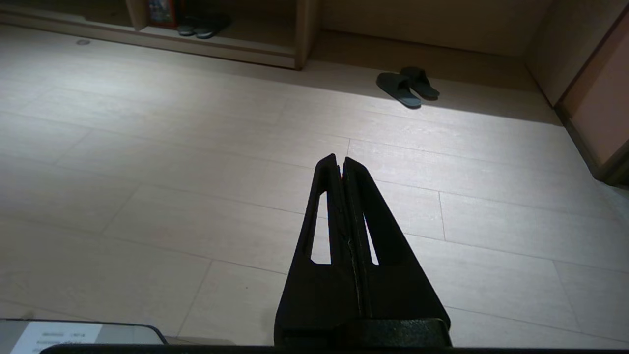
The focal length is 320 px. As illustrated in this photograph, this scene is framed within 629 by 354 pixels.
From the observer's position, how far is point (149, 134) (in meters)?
1.123

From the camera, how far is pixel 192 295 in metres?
0.735

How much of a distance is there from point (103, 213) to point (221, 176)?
33.7cm

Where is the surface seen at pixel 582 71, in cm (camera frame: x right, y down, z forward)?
(109.8, -43.4, 129.0)

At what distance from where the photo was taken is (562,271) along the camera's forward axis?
85.8 centimetres

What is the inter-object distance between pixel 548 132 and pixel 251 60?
53.30 inches

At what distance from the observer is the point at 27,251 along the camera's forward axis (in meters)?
0.782

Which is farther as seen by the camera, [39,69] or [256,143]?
[39,69]

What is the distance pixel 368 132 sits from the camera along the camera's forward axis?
122.7 cm

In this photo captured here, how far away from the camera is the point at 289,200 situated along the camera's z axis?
95.8 centimetres

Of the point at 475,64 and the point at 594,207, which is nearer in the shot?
the point at 594,207

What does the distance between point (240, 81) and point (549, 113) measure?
55.09 inches

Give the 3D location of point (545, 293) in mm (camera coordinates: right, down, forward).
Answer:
(595, 304, 809)

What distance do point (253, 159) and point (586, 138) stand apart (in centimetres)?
127.3

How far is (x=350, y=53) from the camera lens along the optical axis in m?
1.688

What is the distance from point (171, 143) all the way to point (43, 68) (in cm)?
82.3

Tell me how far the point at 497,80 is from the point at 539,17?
41.8cm

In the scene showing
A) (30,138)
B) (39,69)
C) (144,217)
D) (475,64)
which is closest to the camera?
(144,217)

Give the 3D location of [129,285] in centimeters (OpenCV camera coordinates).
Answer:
(-43.9, 25.8, 73.9)

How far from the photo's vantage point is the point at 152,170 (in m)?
1.003

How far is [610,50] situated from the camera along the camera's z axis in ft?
3.827

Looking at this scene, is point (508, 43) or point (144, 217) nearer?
point (144, 217)

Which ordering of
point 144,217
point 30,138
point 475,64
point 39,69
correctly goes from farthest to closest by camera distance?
point 475,64, point 39,69, point 30,138, point 144,217
